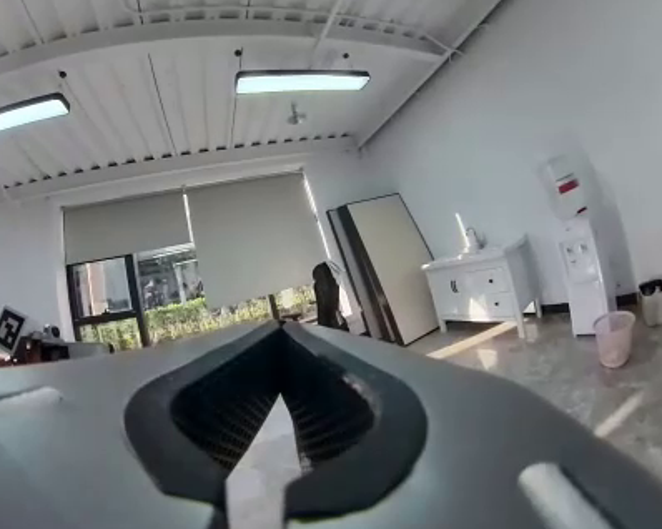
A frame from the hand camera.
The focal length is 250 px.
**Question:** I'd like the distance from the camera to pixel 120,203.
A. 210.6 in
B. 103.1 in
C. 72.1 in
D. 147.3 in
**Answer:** B

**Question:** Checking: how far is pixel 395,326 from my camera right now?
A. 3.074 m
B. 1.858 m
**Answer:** A

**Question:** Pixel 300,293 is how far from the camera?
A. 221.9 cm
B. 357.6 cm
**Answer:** B

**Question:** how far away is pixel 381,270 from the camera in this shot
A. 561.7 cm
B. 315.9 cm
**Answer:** B

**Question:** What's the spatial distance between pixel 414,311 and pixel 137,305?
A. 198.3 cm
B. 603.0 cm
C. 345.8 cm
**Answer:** C

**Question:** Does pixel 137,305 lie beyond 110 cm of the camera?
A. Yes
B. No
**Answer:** A

